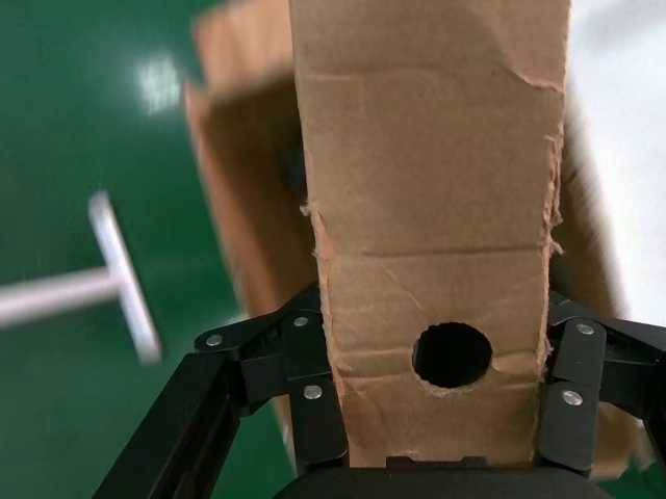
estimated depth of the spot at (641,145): 429 millimetres
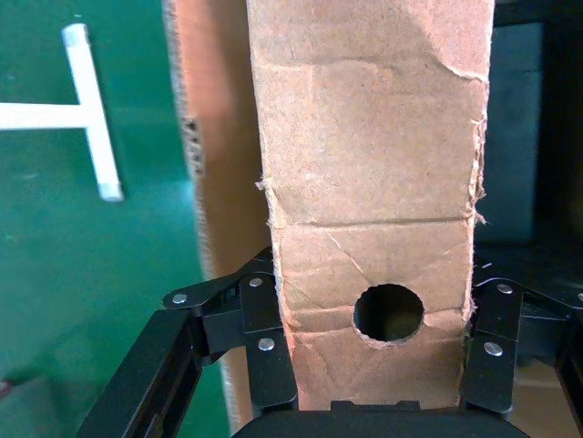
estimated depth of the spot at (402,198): 98 millimetres
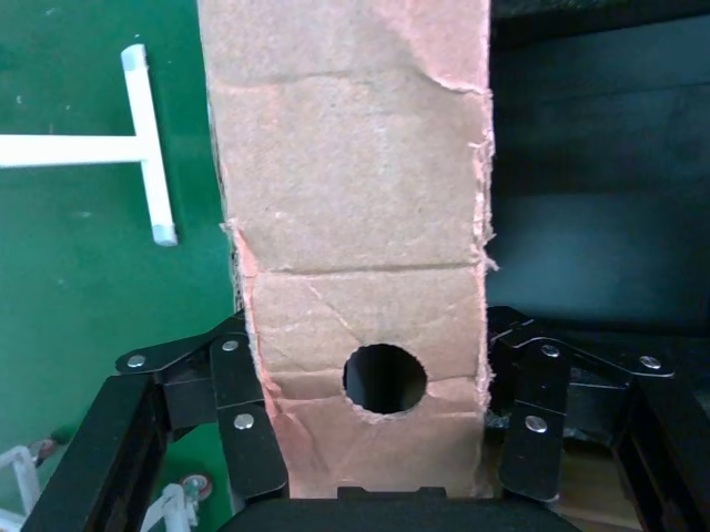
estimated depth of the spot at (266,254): 107 millimetres
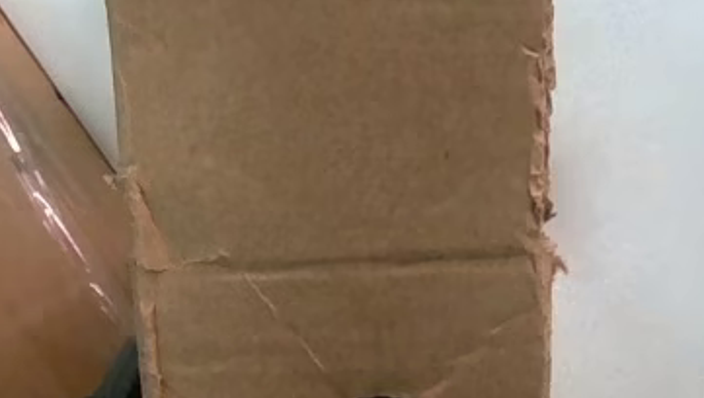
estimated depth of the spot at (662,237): 313 millimetres
